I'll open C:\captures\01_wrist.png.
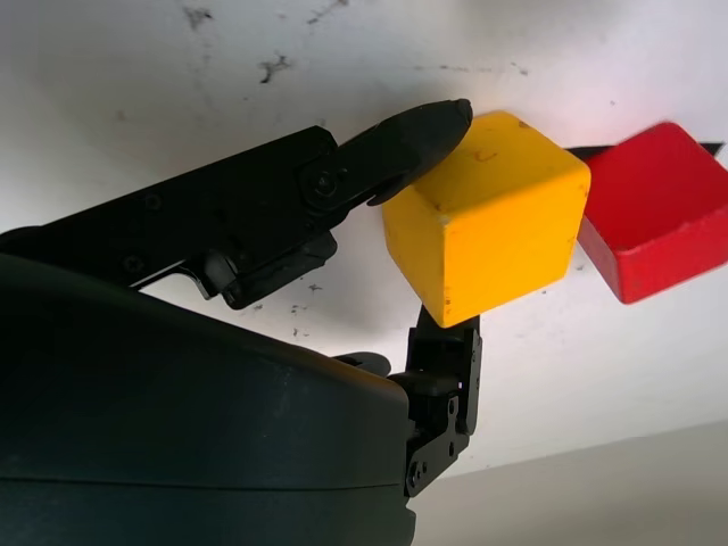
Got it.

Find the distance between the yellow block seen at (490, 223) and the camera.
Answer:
12.5 cm
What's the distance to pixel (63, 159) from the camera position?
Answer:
13.5 cm
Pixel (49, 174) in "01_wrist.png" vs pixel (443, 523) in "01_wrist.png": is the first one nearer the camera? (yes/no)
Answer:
yes
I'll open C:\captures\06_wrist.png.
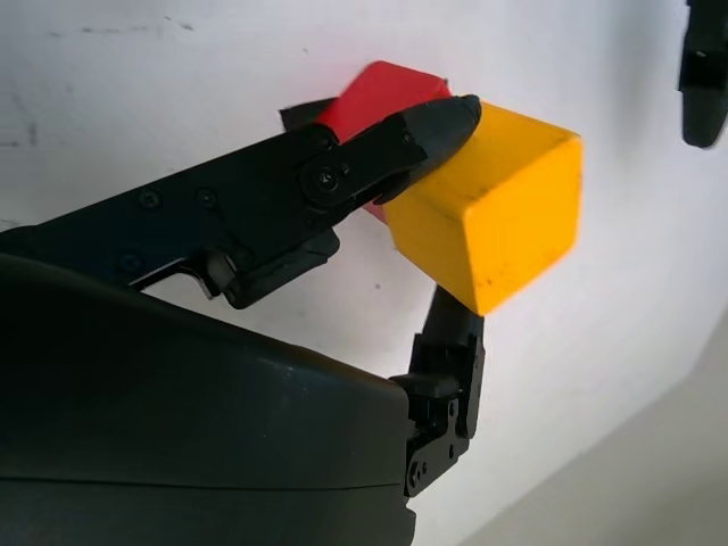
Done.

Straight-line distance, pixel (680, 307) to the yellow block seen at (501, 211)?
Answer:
55.4 cm
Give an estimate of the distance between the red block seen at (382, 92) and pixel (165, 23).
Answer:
7.7 cm
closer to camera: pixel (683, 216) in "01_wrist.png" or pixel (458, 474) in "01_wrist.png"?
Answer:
pixel (683, 216) in "01_wrist.png"
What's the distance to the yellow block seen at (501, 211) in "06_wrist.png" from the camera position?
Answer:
12.6 cm
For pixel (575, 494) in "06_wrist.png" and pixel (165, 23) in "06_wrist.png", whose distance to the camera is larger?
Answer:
pixel (575, 494) in "06_wrist.png"
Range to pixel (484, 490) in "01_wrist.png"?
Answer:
65.8 cm
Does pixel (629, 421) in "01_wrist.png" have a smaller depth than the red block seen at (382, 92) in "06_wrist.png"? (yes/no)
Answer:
no
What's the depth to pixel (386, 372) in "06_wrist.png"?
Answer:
29.9 cm
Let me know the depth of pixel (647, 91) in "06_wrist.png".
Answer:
30.4 cm
